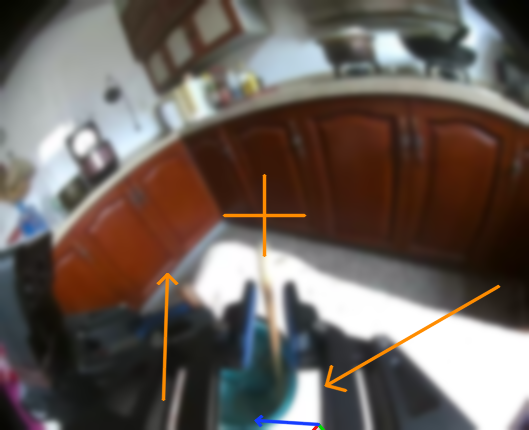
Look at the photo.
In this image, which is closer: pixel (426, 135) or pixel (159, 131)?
pixel (426, 135)
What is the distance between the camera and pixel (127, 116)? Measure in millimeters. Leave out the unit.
1124
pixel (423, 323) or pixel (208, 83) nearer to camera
pixel (423, 323)
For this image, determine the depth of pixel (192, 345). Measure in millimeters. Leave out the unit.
75
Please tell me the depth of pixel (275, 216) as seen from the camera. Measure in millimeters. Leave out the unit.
1129
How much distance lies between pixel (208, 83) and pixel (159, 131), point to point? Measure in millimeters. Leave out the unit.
671
